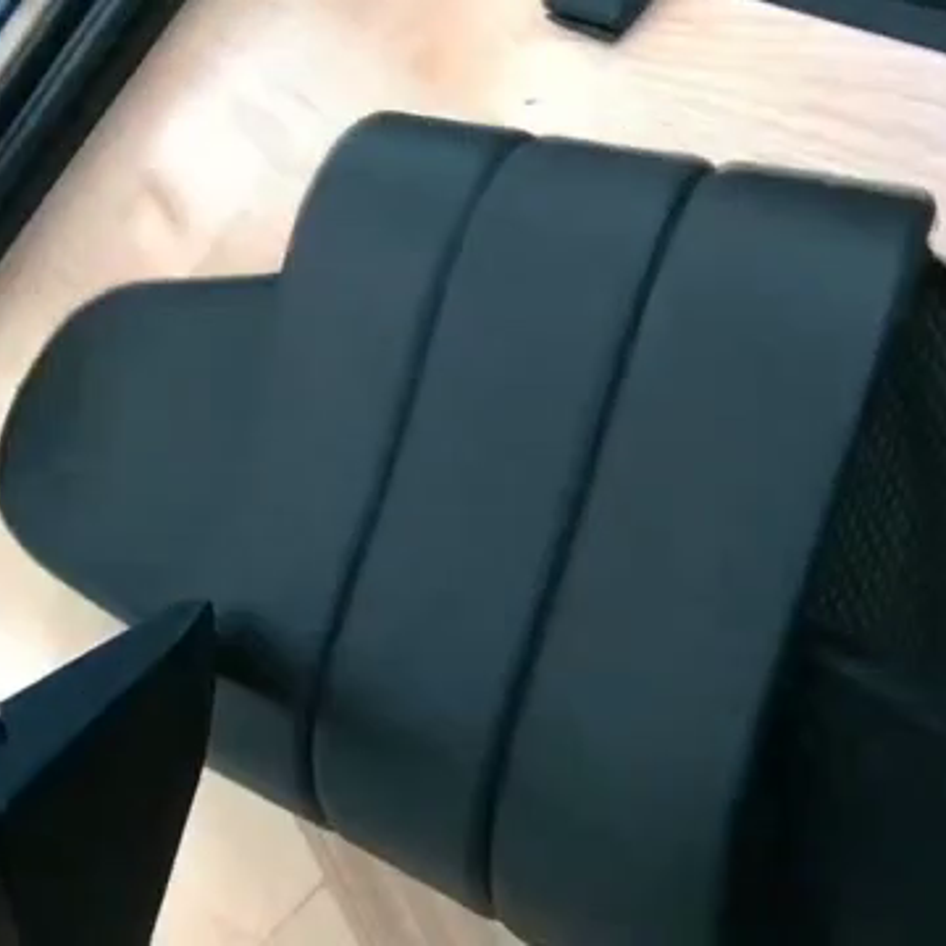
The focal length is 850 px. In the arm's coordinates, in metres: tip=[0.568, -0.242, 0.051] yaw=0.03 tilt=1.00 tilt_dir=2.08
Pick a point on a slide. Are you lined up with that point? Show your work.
Slide: pixel (592, 474)
Spot straight below the gripper: (464, 631)
Gap right in the image ≈ 0.026 m
Gap up in the image ≈ 0.006 m
Image right, in the arm's axes = (cos(yaw), sin(yaw)) = (cos(0.03), sin(0.03)) = (1.000, 0.030)
Image up, in the arm's axes = (-sin(yaw), cos(yaw)) = (-0.030, 1.000)
Move = gap right × image right + gap up × image up = 0.026 × (1.000, 0.030) + 0.006 × (-0.030, 1.000) = (0.026, 0.007) m
Target = tip + move = (0.568, -0.242) + (0.026, 0.007) = (0.594, -0.235) m
Distance to move = √(0.026² + 0.007²) = 0.027 m
Lined up (within 0.02 m)? 0.027 ≥ 0.02, so no
